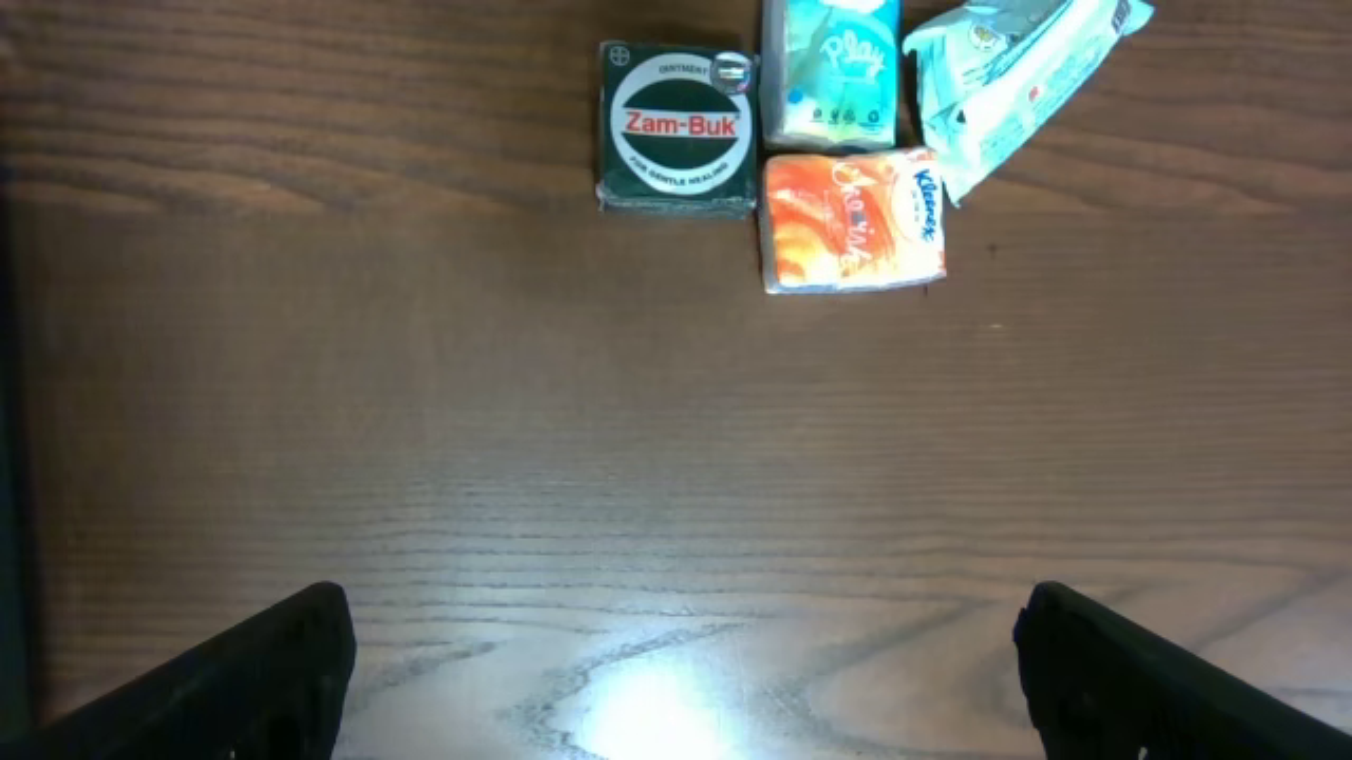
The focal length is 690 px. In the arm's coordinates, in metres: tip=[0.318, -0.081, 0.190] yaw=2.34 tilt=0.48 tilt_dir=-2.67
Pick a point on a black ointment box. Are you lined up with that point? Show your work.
Black ointment box: pixel (679, 104)
Spot straight below the gripper: (606, 459)
Offset right in the picture ~ 0.025 m
Offset up in the picture ~ 0.143 m
Picture right, in the arm's axes = (cos(yaw), sin(yaw)) = (cos(2.34), sin(2.34)) = (-0.696, 0.718)
Picture up, in the arm's axes = (-sin(yaw), cos(yaw)) = (-0.718, -0.696)
Move = offset right * picture right + offset up * picture up = 0.025 * (-0.696, 0.718) + 0.143 * (-0.718, -0.696) = (-0.120, -0.082) m
Target = tip + move = (0.318, -0.081) + (-0.120, -0.082) = (0.198, -0.163) m
Distance to move = sqrt((-0.120)**2 + (-0.082)**2) = 0.145 m
Lined up (within 0.02 m)? 0.145 >= 0.02, so no
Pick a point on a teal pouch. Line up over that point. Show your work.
Teal pouch: pixel (1010, 53)
Spot straight below the gripper: (606, 459)
Offset right in the picture ~ 0.153 m
Offset up in the picture ~ 0.164 m
Picture right, in the arm's axes = (cos(yaw), sin(yaw)) = (cos(2.34), sin(2.34)) = (-0.696, 0.718)
Picture up, in the arm's axes = (-sin(yaw), cos(yaw)) = (-0.718, -0.696)
Move = offset right * picture right + offset up * picture up = 0.153 * (-0.696, 0.718) + 0.164 * (-0.718, -0.696) = (-0.224, -0.004) m
Target = tip + move = (0.318, -0.081) + (-0.224, -0.004) = (0.094, -0.085) m
Distance to move = sqrt((-0.224)**2 + (-0.004)**2) = 0.224 m
Lined up before moving (within 0.02 m)? 0.224 >= 0.02, so no
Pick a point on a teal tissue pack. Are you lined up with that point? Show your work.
Teal tissue pack: pixel (829, 51)
Spot straight below the gripper: (606, 459)
Offset right in the picture ~ 0.082 m
Offset up in the picture ~ 0.164 m
Picture right, in the arm's axes = (cos(yaw), sin(yaw)) = (cos(2.34), sin(2.34)) = (-0.696, 0.718)
Picture up, in the arm's axes = (-sin(yaw), cos(yaw)) = (-0.718, -0.696)
Move = offset right * picture right + offset up * picture up = 0.082 * (-0.696, 0.718) + 0.164 * (-0.718, -0.696) = (-0.175, -0.055) m
Target = tip + move = (0.318, -0.081) + (-0.175, -0.055) = (0.143, -0.136) m
Distance to move = sqrt((-0.175)**2 + (-0.055)**2) = 0.183 m
Lined up (within 0.02 m)? 0.183 >= 0.02, so no
